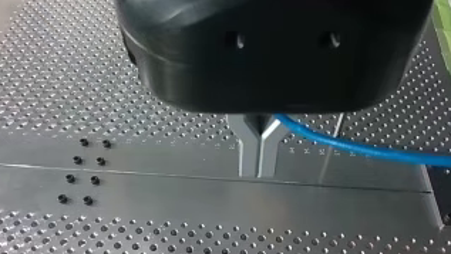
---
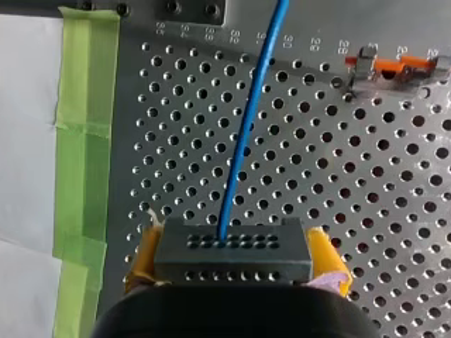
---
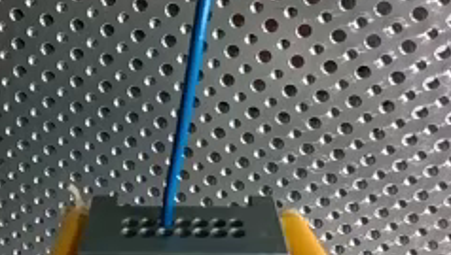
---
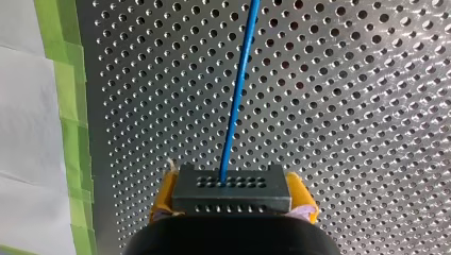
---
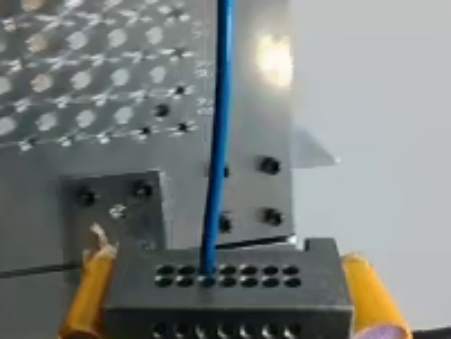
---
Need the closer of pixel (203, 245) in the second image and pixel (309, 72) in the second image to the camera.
pixel (203, 245) in the second image
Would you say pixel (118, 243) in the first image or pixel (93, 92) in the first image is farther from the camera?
pixel (93, 92) in the first image
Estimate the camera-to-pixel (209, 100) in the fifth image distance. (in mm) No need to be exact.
363
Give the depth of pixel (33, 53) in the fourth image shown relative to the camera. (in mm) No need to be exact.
392
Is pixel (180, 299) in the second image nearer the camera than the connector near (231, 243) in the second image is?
Yes
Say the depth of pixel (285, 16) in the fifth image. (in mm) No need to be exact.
362
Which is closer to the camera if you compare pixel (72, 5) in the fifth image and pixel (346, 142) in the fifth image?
pixel (72, 5) in the fifth image
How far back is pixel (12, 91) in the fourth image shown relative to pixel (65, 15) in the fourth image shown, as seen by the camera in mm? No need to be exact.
76
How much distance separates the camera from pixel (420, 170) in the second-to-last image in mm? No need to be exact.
382
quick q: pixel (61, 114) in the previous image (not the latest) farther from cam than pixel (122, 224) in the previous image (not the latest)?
No
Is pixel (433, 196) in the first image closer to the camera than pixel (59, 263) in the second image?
No
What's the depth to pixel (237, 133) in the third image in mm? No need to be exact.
387
